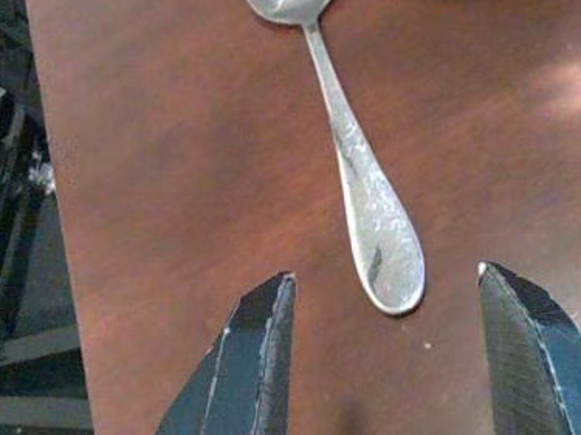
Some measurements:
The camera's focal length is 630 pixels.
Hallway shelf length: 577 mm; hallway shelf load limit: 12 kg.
is the spoon seen at <332, 95> behind the spot at <76, 133> depth-wise
No.
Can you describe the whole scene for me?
A silver-coloured spoon rests on a reddish-brown, wood-look surface, with its bowl cut off by the top of the picture. Two dark gripper fingers reach in from the bottom, on either side of the end of the handle. Past the surface's left edge there is a dark, cluttered area with some grey shapes.
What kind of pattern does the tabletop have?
A streaky wood grain
How far off is the spot at <433, 200> from whoever took this picture? Tell me briefly.
Somewhere near 0.166 metres.
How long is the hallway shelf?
577 mm
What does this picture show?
A metal spoon lies on a reddish-brown wooden surface, with its handle pointing toward the two dark jaws of a gripper.
